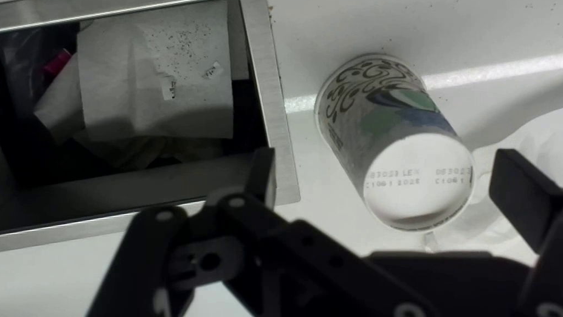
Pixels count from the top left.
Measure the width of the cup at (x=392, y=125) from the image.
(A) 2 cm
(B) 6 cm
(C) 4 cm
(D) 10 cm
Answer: B
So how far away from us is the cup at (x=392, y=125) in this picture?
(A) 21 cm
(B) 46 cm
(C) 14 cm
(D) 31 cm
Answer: A
